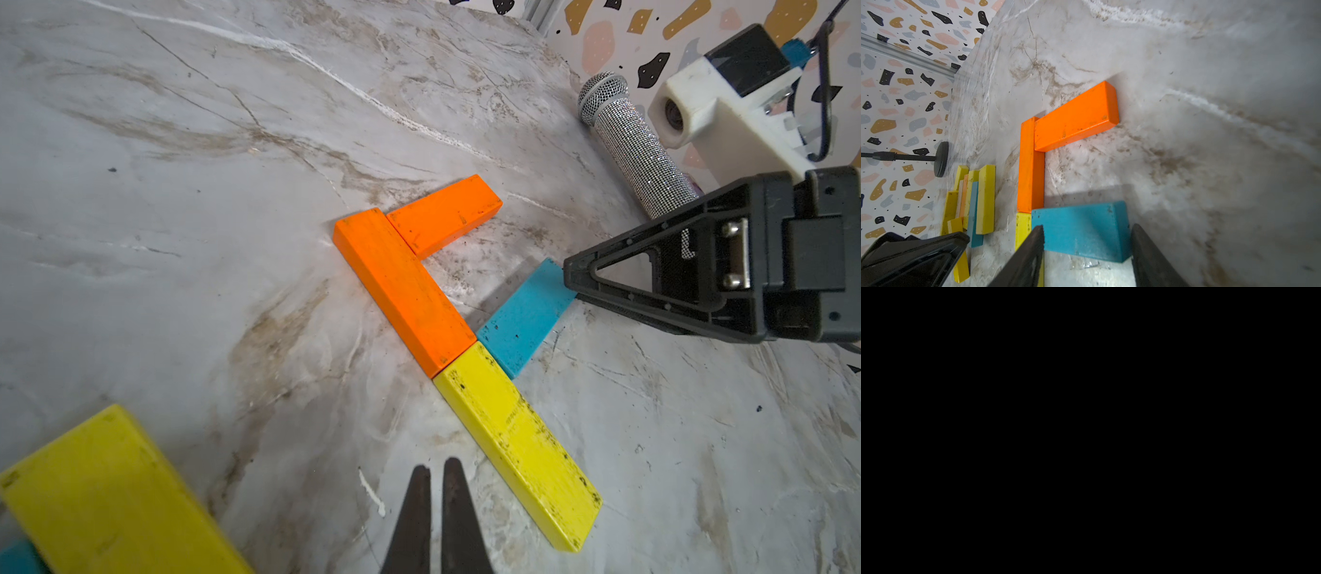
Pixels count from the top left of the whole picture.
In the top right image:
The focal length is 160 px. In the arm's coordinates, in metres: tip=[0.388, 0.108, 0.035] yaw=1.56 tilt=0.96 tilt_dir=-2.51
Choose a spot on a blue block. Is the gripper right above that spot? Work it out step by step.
Blue block: pixel (1080, 228)
Where the gripper would land: (1094, 232)
Gap right in the picture ~ -0.011 m
Gap up in the picture ~ 0.000 m
Picture right, in the arm's axes = (cos(yaw), sin(yaw)) = (cos(1.56), sin(1.56)) = (0.011, 1.000)
Picture up, in the arm's axes = (-sin(yaw), cos(yaw)) = (-1.000, 0.011)
Move = gap right * picture right + gap up * picture up = -0.011 * (0.011, 1.000) + 0.000 * (-1.000, 0.011) = (0.000, -0.011) m
Target = tip + move = (0.388, 0.108) + (0.000, -0.011) = (0.388, 0.097) m
Distance to move = sqrt(0.000**2 + (-0.011)**2) = 0.011 m
Lined up (within 0.02 m)? 0.011 < 0.02, so yes
